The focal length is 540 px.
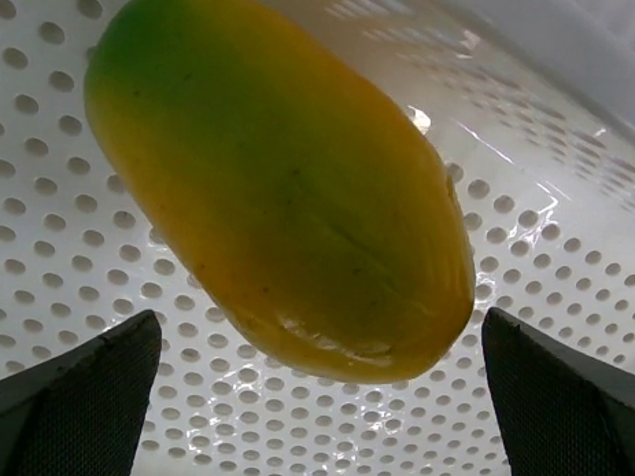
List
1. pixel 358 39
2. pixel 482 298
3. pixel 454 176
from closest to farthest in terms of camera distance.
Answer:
pixel 358 39
pixel 454 176
pixel 482 298

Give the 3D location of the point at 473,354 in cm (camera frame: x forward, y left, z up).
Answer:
(22.1, -6.5, -4.9)

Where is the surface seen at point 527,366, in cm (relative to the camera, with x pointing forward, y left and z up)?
(11.5, -4.6, -2.8)

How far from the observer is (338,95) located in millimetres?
113

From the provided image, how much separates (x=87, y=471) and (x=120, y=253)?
8.7cm

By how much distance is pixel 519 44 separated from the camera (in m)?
0.077

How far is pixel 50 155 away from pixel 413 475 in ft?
0.706

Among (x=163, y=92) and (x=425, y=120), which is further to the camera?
(x=425, y=120)

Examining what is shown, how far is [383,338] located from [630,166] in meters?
0.061

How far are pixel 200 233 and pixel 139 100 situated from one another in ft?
0.101

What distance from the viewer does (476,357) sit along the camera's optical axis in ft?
0.728

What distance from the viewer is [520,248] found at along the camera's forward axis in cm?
19.5

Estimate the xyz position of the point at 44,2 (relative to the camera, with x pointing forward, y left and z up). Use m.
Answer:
(0.138, 0.070, 0.060)

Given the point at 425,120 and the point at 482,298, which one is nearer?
the point at 425,120

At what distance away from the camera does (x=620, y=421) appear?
0.078m

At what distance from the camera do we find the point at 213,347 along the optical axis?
20.3cm

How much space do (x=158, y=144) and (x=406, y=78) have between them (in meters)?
0.077

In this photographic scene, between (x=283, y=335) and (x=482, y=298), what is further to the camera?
(x=482, y=298)

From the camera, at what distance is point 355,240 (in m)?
0.107

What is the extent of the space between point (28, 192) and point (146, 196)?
0.066 meters

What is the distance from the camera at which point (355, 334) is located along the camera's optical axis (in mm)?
110

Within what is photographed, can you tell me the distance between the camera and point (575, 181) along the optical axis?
7.00 inches

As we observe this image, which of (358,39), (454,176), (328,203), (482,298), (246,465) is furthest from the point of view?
(246,465)
